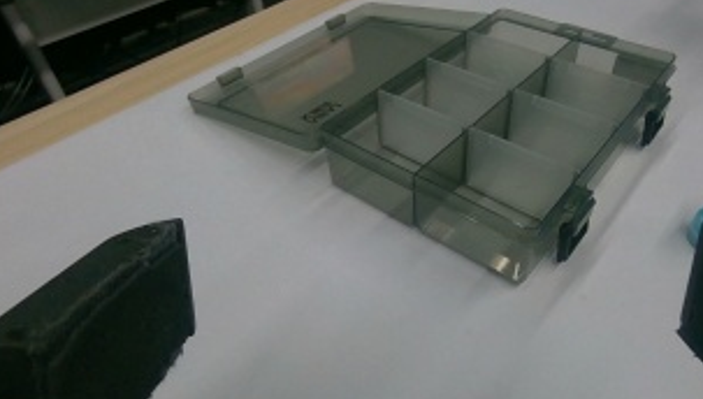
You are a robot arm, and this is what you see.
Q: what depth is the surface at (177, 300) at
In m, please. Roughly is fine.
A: 0.08 metres.
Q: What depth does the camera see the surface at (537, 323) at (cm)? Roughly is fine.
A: 23 centimetres.
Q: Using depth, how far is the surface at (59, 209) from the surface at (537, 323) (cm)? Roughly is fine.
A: 28 centimetres.
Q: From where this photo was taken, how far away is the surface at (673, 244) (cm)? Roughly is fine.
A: 25 centimetres.
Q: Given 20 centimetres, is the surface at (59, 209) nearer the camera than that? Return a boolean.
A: False
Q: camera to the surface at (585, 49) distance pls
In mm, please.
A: 342 millimetres.
